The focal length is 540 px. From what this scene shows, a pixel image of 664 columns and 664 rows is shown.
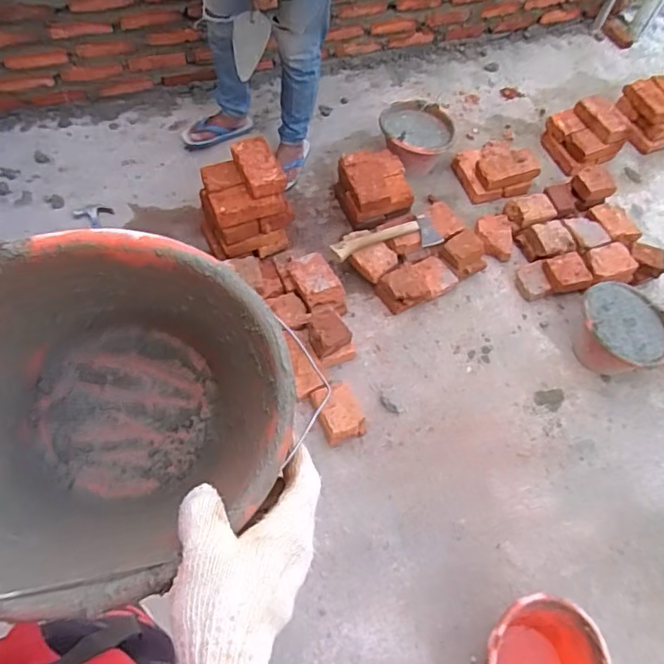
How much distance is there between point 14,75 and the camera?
1.714 metres

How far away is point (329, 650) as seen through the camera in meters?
1.149

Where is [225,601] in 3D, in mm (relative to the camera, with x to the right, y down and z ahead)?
(-58, 146, 297)

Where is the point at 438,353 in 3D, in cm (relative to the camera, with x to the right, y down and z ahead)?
(29.1, 5.7, 146.5)

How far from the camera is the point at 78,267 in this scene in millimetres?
364

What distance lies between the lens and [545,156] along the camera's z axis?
173.6cm

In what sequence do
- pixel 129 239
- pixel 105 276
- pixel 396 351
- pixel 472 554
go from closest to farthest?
pixel 129 239 → pixel 105 276 → pixel 472 554 → pixel 396 351

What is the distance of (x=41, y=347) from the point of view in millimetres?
451

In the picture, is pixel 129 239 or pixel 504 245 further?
pixel 504 245

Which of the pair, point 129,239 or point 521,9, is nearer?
point 129,239

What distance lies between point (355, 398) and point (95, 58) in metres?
1.395

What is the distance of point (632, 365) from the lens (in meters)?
1.296

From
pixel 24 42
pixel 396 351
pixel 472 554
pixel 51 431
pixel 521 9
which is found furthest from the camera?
pixel 521 9

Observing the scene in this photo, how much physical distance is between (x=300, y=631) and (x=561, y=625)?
1.720 ft

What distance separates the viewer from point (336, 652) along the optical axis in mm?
1150

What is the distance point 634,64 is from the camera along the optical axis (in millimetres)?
1940

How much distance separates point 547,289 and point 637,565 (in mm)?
711

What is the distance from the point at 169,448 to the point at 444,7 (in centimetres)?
190.4

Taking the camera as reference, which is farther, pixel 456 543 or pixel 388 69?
pixel 388 69

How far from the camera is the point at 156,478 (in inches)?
18.76

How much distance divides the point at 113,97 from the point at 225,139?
45.5 centimetres

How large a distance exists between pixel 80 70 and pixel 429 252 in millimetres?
1304

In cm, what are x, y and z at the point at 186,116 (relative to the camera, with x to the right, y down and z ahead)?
(-51.1, -75.6, 186.3)
